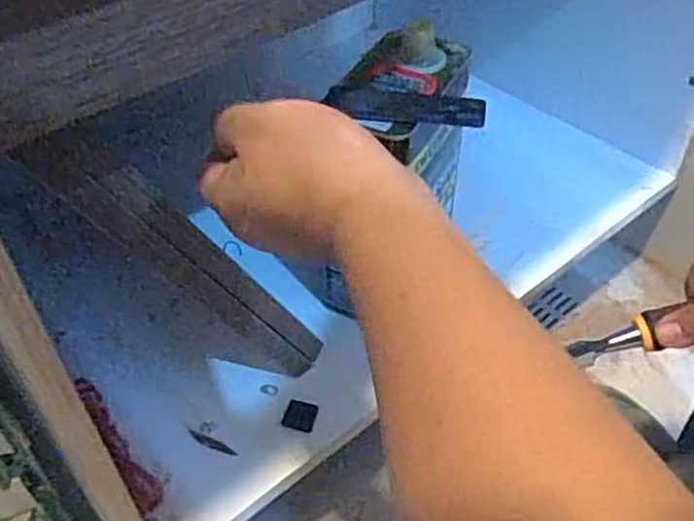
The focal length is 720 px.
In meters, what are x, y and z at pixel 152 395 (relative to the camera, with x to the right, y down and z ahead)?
(-0.188, 0.130, 0.691)

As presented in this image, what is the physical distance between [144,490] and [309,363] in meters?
0.197

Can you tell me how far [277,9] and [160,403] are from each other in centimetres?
44.4

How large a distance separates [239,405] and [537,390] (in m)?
0.512

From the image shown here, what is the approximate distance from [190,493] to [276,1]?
0.452m

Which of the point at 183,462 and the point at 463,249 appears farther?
the point at 183,462

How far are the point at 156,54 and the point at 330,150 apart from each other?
9.5 cm

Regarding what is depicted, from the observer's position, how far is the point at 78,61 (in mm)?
299

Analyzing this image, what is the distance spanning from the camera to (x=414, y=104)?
613 millimetres

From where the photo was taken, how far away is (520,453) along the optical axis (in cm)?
19.8

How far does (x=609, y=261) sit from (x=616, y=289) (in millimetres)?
45

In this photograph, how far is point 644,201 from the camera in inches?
36.90

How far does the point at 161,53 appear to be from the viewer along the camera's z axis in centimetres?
32.4

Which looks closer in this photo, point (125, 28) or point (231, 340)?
point (125, 28)

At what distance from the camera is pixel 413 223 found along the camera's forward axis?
0.911ft

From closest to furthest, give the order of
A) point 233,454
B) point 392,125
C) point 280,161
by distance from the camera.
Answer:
1. point 280,161
2. point 392,125
3. point 233,454

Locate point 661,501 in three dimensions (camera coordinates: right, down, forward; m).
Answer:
(0.083, 0.064, 0.189)

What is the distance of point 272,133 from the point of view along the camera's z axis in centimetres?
31.0

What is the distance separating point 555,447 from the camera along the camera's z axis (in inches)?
7.95

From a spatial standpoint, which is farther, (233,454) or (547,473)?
(233,454)

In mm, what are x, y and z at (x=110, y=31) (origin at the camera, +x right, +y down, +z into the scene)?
(-100, -96, 301)

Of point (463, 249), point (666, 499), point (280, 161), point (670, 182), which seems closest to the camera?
point (666, 499)

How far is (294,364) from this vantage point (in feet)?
2.373
